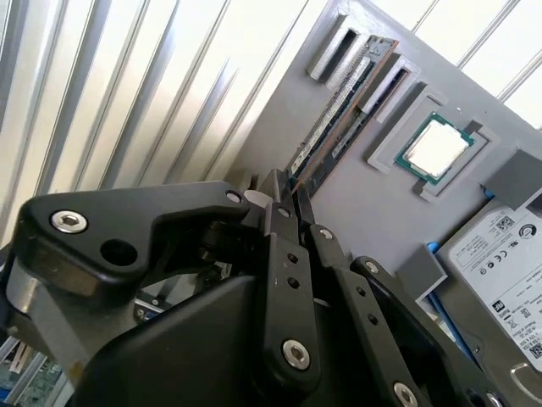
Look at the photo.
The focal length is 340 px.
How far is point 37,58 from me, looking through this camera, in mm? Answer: 206 mm
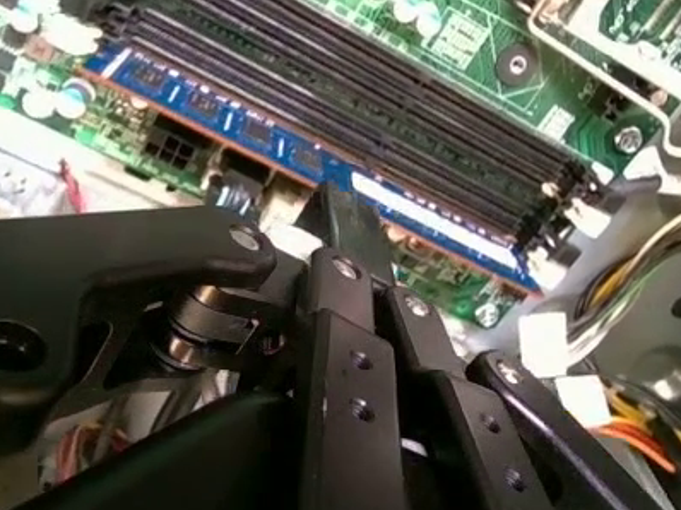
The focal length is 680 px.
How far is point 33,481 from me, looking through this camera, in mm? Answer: 67 mm
